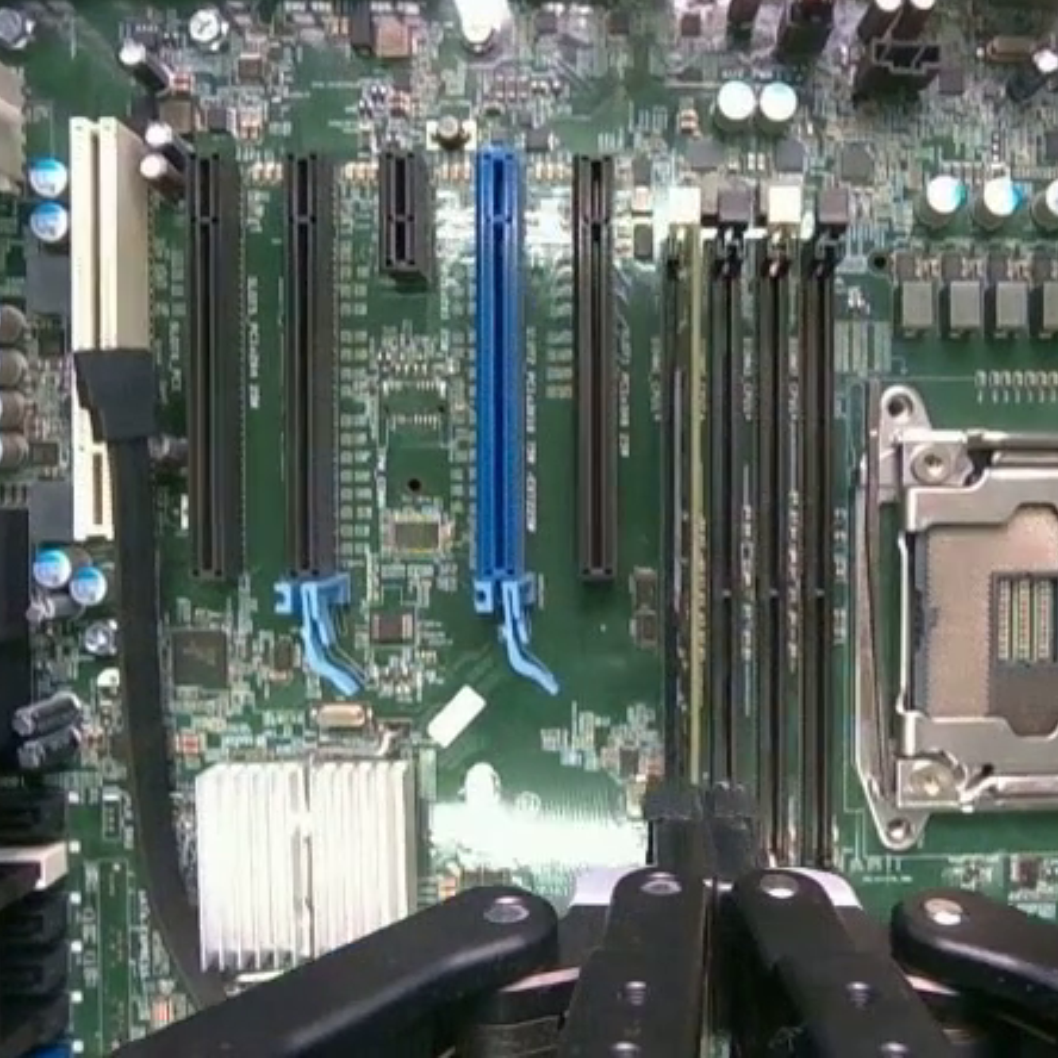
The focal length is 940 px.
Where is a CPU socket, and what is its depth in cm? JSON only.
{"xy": [1023, 606], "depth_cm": 20.7}
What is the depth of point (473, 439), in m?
0.206
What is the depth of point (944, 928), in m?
0.093
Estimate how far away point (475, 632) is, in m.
0.206
